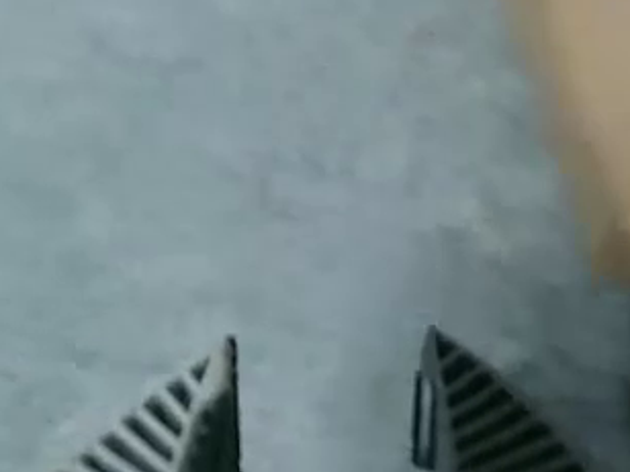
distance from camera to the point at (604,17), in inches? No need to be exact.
Looks like 12 inches.
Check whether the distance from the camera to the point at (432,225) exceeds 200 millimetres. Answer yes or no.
yes
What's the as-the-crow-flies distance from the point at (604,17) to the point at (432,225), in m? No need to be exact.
Just about 0.09 metres.
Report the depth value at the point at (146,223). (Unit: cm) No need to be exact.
Its depth is about 28 centimetres.
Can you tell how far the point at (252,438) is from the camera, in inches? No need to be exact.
Somewhere near 10 inches.
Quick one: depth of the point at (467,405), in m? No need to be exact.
It's about 0.11 metres away.
